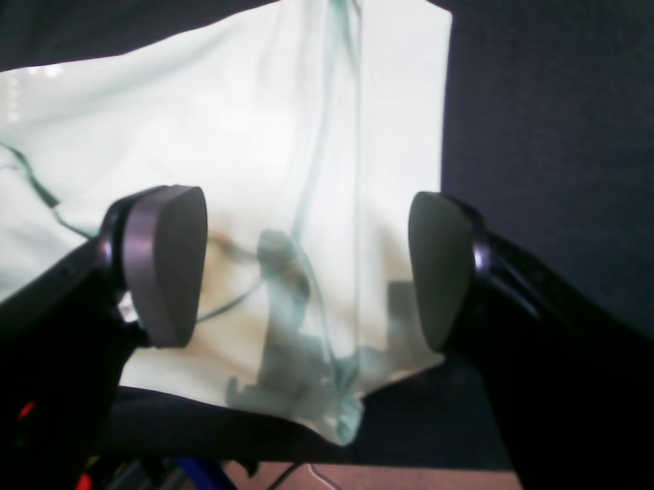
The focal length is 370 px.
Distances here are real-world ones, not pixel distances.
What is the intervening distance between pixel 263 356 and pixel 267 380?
0.01 metres

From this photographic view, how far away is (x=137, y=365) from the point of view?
215 millimetres

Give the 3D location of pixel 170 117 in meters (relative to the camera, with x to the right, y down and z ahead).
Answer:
(-0.084, -0.068, 0.195)

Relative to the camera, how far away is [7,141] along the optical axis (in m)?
0.22

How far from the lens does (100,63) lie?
0.652ft

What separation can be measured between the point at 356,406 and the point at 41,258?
0.20 m

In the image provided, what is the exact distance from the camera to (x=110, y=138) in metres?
0.20

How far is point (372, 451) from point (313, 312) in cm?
8.6

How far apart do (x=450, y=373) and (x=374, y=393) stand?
1.59 inches

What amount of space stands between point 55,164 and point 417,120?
20.6 cm

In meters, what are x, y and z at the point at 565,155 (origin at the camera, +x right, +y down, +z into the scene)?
(0.105, -0.039, 0.171)

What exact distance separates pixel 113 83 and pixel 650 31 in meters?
0.25

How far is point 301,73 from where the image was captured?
0.596ft

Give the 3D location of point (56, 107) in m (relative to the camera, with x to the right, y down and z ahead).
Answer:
(-0.158, -0.080, 0.207)

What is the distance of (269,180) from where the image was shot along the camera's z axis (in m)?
0.19

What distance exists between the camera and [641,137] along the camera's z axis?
0.17m

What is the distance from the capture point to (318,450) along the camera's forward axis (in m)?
0.21

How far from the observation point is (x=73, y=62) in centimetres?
20.1
